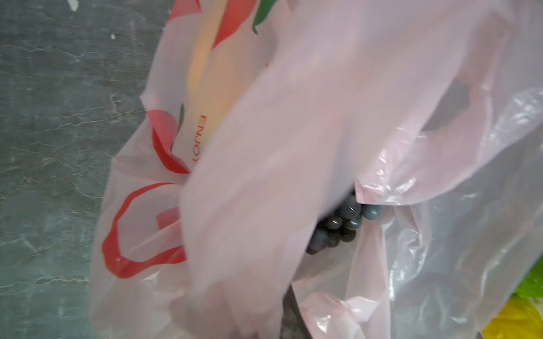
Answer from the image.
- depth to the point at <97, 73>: 0.156 m
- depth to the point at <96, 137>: 0.151 m
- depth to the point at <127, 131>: 0.159 m
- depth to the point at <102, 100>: 0.155 m
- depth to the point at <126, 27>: 0.166 m
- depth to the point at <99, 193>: 0.148 m
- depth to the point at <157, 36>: 0.174 m
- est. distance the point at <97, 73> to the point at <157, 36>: 0.058 m
